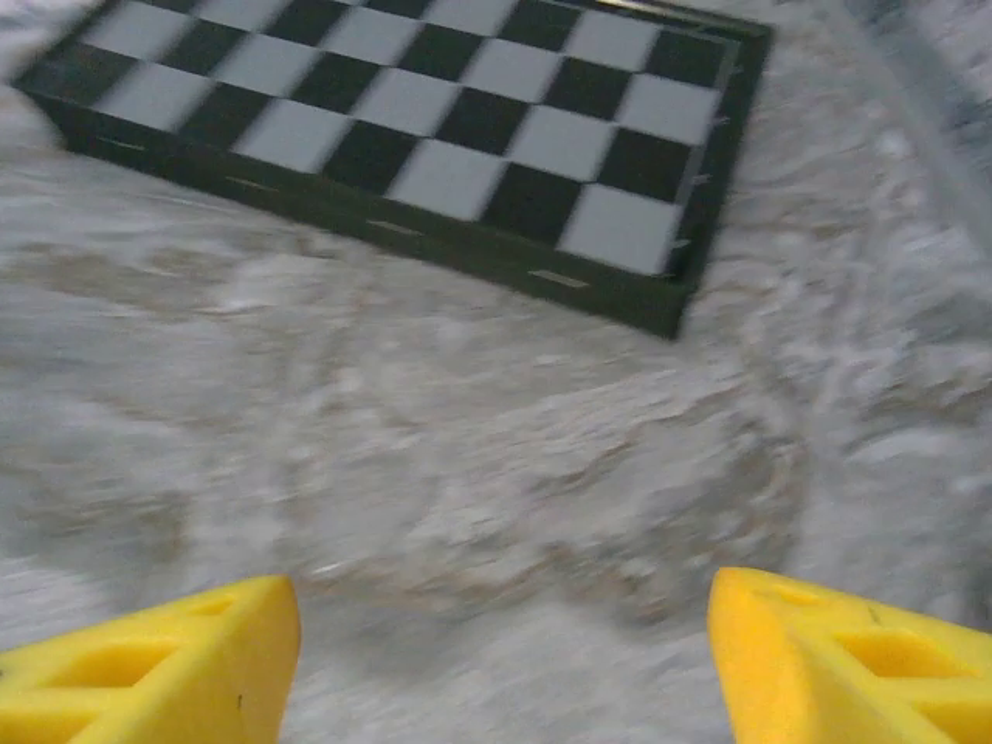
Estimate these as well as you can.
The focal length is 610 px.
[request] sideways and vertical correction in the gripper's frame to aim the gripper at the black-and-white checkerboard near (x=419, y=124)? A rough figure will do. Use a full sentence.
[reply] It's 4 centimeters left and 6 centimeters up in the gripper's frame.
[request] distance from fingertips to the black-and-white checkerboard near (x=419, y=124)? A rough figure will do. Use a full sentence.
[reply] The gap from the gripper tips to the black-and-white checkerboard near (x=419, y=124) is around 25 centimeters.
